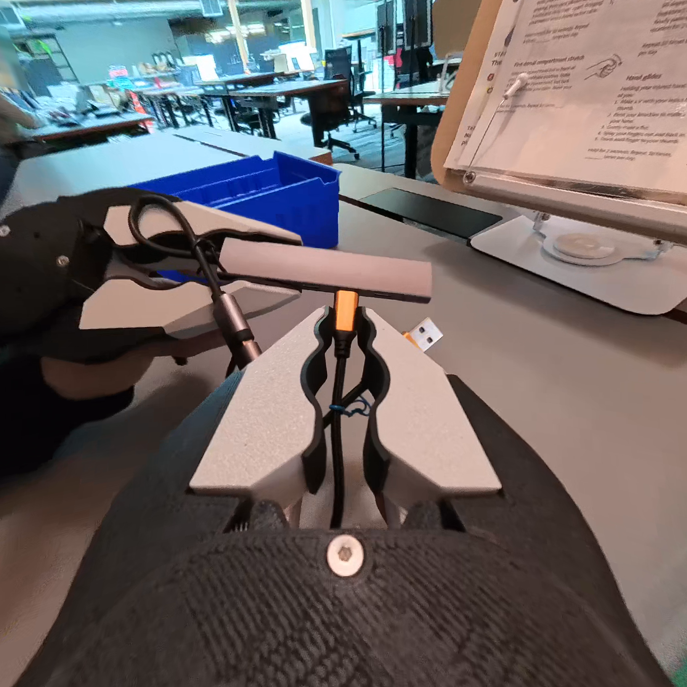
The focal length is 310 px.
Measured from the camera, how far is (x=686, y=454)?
0.200m

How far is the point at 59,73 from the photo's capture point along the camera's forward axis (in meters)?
4.446

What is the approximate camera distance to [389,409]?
8.2 centimetres

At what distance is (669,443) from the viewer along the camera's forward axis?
0.675ft

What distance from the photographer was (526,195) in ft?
0.925

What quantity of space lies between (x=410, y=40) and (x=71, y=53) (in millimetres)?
5568

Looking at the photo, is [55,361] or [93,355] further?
[55,361]

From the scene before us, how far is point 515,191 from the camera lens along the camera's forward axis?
11.30 inches

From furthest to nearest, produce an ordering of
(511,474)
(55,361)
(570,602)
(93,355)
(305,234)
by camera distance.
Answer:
(305,234), (55,361), (93,355), (511,474), (570,602)

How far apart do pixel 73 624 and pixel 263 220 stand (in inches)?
15.16

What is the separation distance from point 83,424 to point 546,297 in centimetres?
46.2

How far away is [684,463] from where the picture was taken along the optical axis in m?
0.196

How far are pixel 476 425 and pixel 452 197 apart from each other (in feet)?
1.940

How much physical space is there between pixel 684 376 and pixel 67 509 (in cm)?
46.9

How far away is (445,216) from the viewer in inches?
19.95

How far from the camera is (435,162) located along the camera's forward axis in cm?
36.1

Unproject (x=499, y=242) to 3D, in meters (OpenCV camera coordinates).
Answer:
(0.214, -0.139, 0.419)

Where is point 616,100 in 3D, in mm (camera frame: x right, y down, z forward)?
(219, -196, 244)

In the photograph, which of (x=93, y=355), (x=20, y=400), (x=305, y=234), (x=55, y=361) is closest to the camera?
(x=93, y=355)

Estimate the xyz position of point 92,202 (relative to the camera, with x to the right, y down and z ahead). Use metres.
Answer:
(-0.134, -0.075, 0.164)

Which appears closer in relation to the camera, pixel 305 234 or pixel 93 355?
pixel 93 355

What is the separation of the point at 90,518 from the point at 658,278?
0.555 meters
